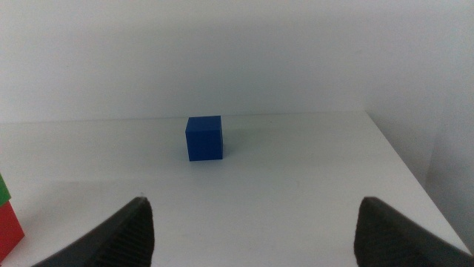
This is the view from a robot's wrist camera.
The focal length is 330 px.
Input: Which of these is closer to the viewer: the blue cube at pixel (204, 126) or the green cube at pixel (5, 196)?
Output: the green cube
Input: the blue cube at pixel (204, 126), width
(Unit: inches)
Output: 2.0 inches
